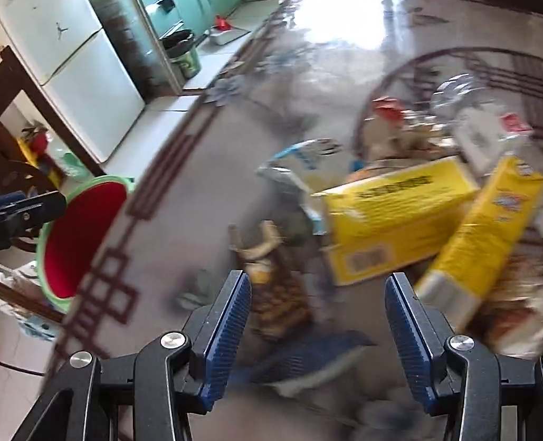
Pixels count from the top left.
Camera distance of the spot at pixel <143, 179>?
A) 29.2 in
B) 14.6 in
B)
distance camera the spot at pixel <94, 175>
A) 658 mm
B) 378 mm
A)
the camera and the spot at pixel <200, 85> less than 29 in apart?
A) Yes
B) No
B)
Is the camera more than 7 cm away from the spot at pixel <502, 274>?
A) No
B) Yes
B)
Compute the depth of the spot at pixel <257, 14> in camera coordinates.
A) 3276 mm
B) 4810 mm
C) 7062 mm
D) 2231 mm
D)
